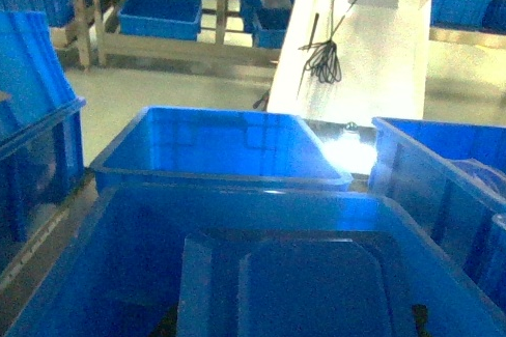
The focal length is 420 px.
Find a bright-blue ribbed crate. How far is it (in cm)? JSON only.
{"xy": [215, 147], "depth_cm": 90.1}
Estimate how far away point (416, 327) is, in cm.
8.6
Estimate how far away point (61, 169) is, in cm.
77.5
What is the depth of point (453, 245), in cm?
59.8
